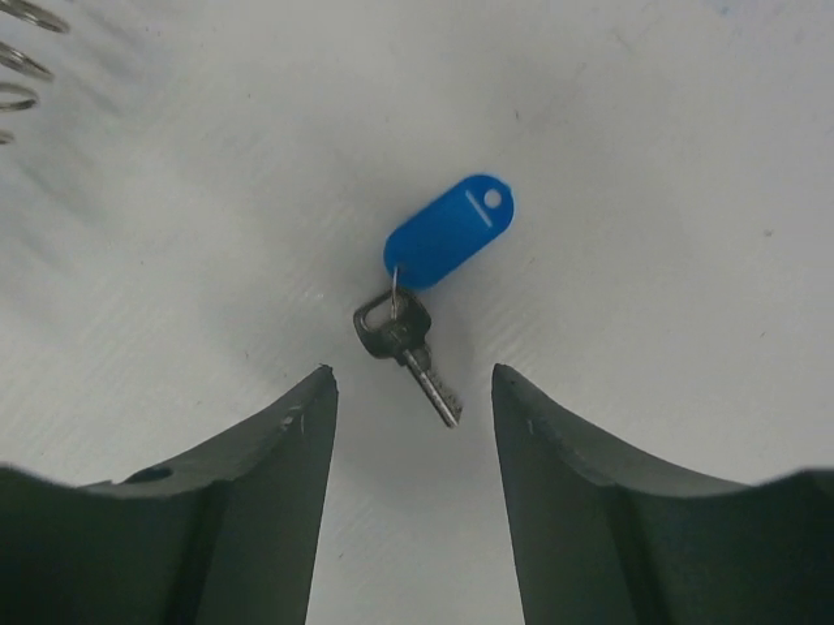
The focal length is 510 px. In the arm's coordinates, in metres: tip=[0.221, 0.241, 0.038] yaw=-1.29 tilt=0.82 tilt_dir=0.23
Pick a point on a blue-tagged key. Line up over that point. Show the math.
Blue-tagged key: pixel (464, 220)
Where the gripper would land: (411, 367)
Offset right in the picture ~ 0.018 m
Offset up in the picture ~ 0.048 m
Picture right, in the arm's axes = (cos(yaw), sin(yaw)) = (cos(-1.29), sin(-1.29)) = (0.277, -0.961)
Picture up, in the arm's axes = (-sin(yaw), cos(yaw)) = (0.961, 0.277)
Move = offset right * picture right + offset up * picture up = 0.018 * (0.277, -0.961) + 0.048 * (0.961, 0.277) = (0.051, -0.004) m
Goal = tip + move = (0.221, 0.241) + (0.051, -0.004) = (0.272, 0.237) m
Length of the move = sqrt(0.051**2 + (-0.004)**2) = 0.051 m
Already lined up (within 0.02 m)? 0.051 >= 0.02, so no
